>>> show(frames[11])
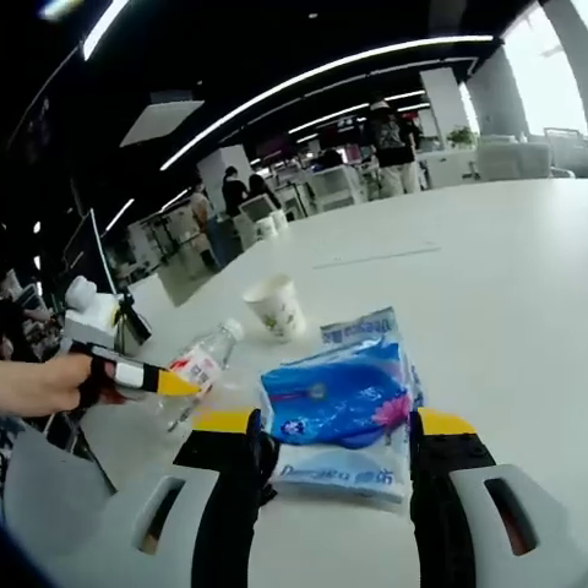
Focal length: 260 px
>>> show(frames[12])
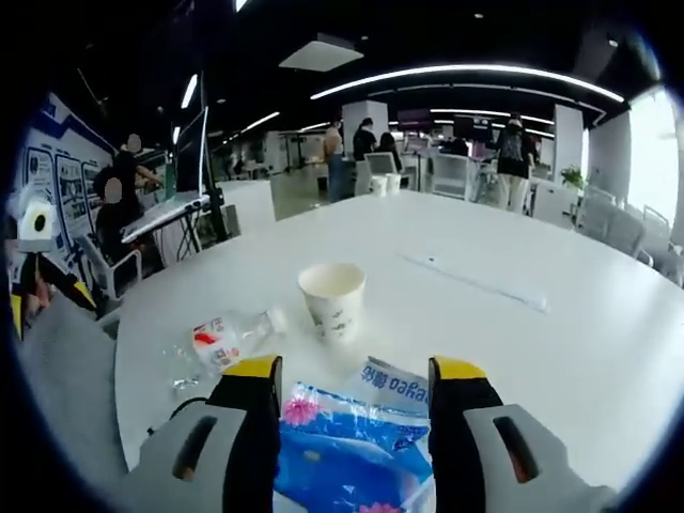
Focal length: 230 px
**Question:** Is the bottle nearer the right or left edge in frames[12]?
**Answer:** left

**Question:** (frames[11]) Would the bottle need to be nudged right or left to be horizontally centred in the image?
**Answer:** right

